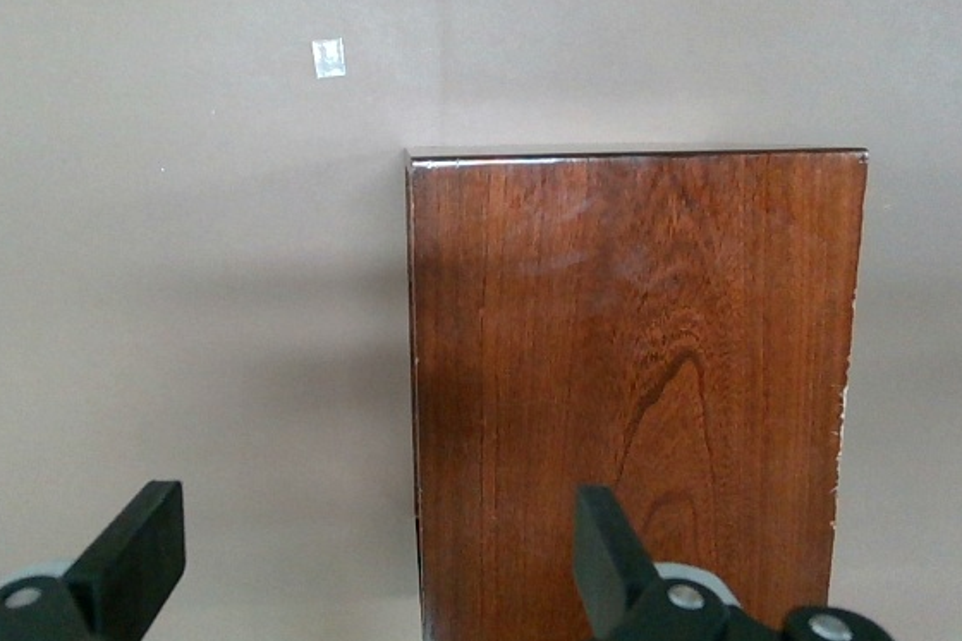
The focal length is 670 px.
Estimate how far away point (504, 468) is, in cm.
38.6
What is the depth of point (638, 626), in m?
0.098
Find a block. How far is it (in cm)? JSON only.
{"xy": [633, 317], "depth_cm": 37.5}
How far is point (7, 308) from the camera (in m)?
0.564
